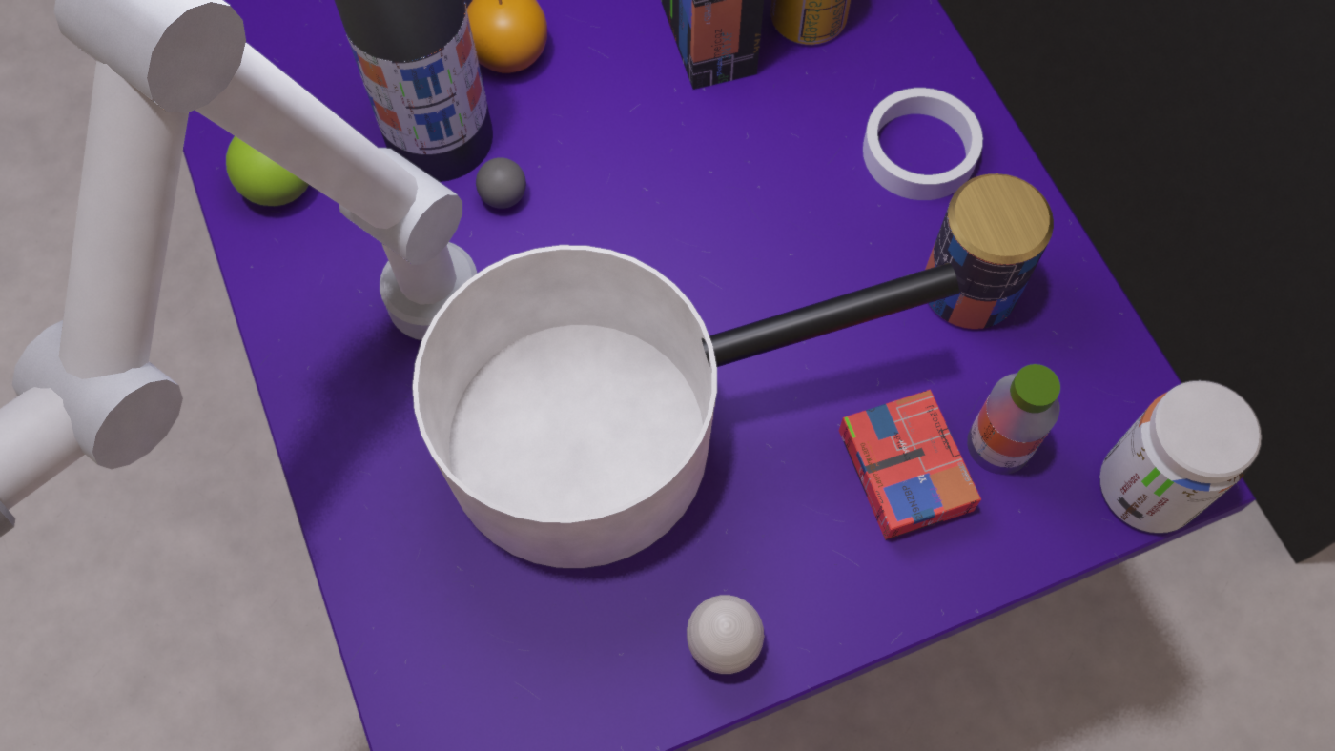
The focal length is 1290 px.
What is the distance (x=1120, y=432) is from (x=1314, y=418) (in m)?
0.576

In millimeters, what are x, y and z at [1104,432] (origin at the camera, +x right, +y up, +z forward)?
(324, -42, 953)

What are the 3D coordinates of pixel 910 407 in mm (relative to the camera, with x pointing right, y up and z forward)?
(176, -23, 932)

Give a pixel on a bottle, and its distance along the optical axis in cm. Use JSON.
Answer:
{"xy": [1015, 419], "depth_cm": 86.5}

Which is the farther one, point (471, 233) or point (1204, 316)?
point (1204, 316)

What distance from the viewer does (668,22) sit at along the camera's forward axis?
1107 mm

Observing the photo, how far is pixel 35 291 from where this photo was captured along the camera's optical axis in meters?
1.688

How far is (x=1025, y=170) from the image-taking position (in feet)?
3.434

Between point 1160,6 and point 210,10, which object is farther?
point 1160,6

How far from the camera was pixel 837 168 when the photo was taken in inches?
41.27

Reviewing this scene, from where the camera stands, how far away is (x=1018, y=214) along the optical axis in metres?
0.902

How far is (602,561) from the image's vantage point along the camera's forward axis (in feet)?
2.966

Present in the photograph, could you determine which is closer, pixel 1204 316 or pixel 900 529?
pixel 900 529

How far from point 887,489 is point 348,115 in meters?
0.541

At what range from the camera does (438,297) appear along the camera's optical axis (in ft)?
3.134

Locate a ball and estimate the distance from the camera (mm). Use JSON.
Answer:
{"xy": [501, 183], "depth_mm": 1001}

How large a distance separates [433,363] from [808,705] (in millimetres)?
769

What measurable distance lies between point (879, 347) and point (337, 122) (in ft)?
1.465

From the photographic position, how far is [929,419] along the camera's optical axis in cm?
92.8
